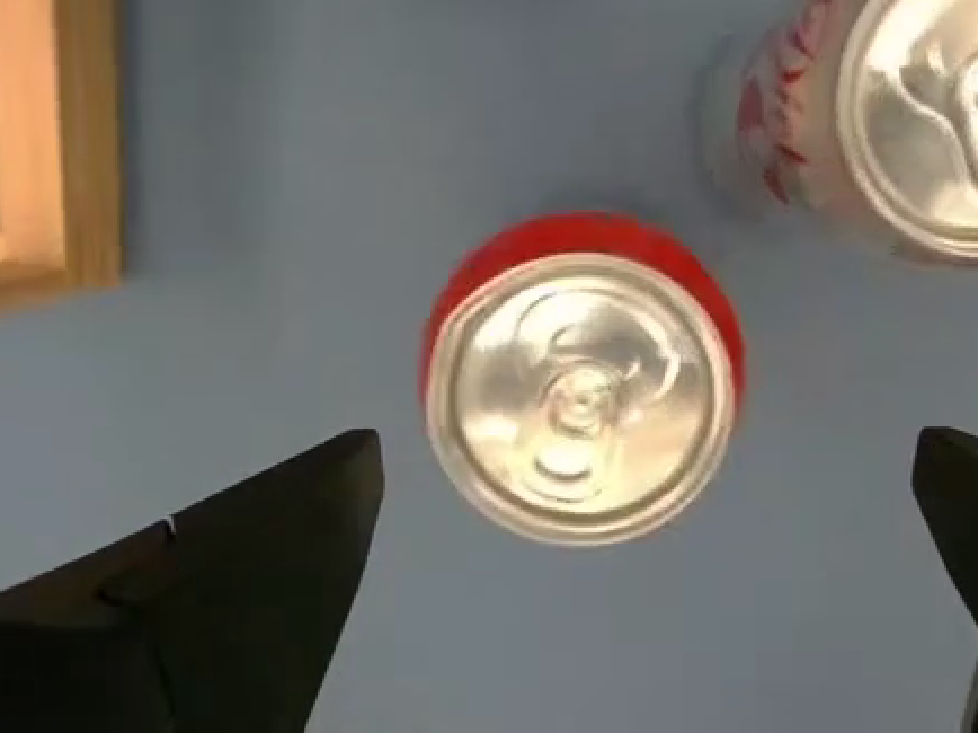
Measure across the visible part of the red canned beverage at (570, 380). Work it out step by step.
Physical size ~ 6.1 cm
Opposite edges: (422, 380), (742, 380)
Size in the image = 742 - 422 = 320 px
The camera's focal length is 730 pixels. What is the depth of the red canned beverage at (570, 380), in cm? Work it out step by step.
Depth = focal length * physical size / size in the image = 730 * 6.1 / 320 = 13.9 cm
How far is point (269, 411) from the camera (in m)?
0.26
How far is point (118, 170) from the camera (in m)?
0.24
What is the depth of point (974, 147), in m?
0.14
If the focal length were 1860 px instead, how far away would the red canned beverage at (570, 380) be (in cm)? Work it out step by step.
Depth = focal length * physical size / size in the image = 1860 * 6.1 / 320 = 35.5 cm
